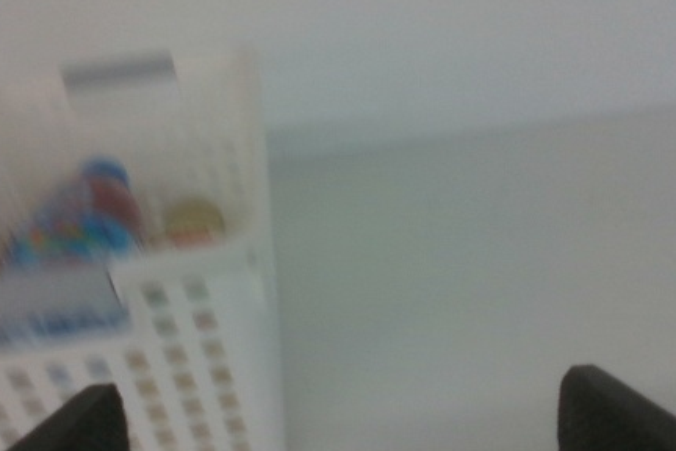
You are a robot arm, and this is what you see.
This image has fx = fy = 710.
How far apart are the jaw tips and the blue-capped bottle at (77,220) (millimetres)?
289 mm in a straight line.
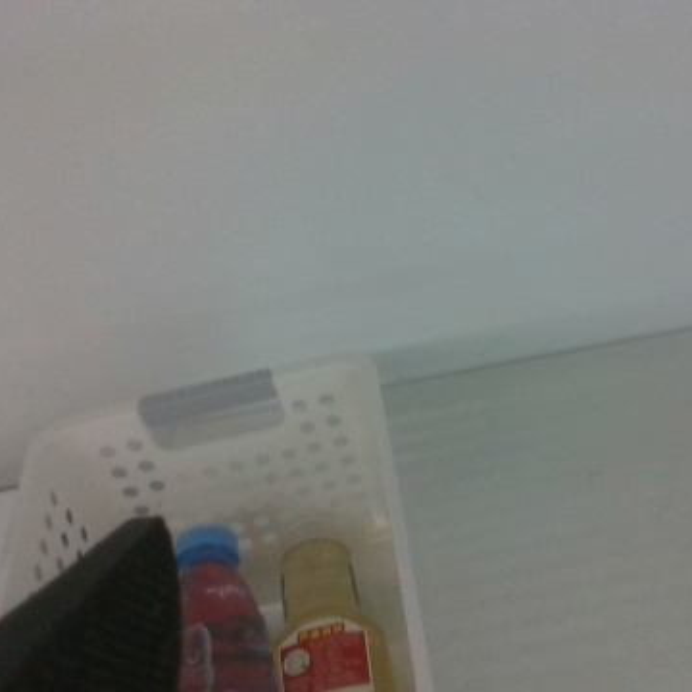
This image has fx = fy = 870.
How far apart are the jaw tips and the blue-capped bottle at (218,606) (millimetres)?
316 mm in a straight line.
